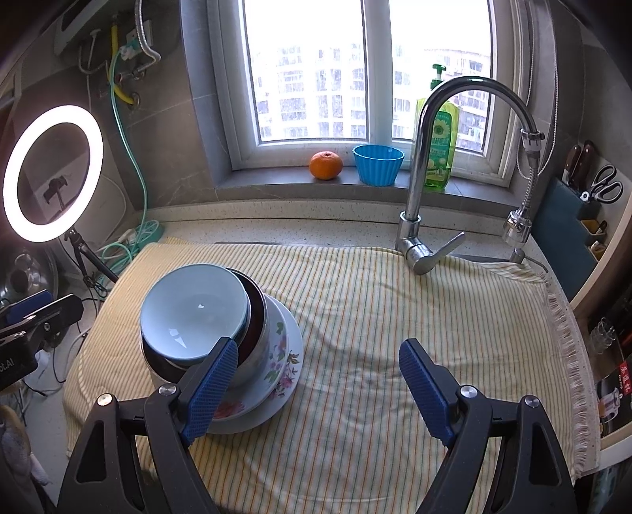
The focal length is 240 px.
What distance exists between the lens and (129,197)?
0.591 meters

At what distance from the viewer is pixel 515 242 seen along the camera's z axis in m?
0.298

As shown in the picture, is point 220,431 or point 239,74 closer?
point 220,431

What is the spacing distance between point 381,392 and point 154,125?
0.717m

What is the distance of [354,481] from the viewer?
0.605 feet

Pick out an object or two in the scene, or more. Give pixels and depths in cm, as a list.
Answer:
- blue cup [379,164]: 44.1 cm
- faucet [417,165]: 29.8 cm
- white plate [292,363]: 26.3 cm

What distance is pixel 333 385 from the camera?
267 millimetres

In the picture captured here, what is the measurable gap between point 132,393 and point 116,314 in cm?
18.2

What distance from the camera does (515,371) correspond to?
9.34 inches

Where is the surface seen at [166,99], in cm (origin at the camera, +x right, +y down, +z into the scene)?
(-34.9, -40.5, 37.0)

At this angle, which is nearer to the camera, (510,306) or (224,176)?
(510,306)

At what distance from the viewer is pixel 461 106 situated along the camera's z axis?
0.447 metres

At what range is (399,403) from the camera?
0.242 m

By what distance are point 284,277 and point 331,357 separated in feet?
0.512

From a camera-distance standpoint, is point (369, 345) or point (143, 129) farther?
point (143, 129)

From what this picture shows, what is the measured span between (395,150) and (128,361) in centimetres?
67.2

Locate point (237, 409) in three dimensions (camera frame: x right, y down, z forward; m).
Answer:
(-0.077, 0.130, 0.200)

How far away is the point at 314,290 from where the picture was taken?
0.369 m
